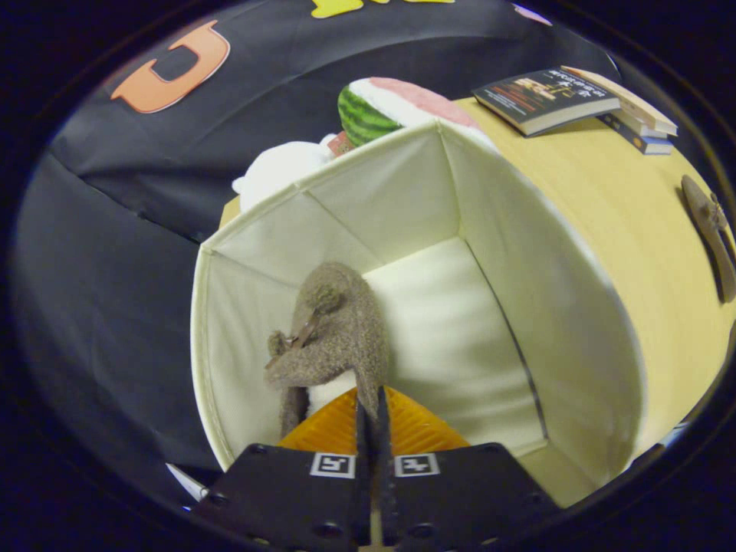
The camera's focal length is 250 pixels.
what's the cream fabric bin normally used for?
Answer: it's normally used for storing things like toys or clothes.
Which lies at a shorter distance from the camera: the point at (345, 116) or the point at (583, 227)?
Answer: point at (583, 227)
What's the straight distance from the open cream storage box near (556, 307) over to the point at (183, 264) in centimetres? Number only.
Answer: 85.5
So how far away from us is the open cream storage box near (556, 307) in this picture in centimetres? Number only.
Answer: 8.9
please estimate depth for the point at (440, 341)
(in centimetres) Number only.
Answer: 19.7
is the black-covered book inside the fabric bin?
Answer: no, it's on the table outside the bin.
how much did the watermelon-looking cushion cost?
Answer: i can't tell its price from the photo.
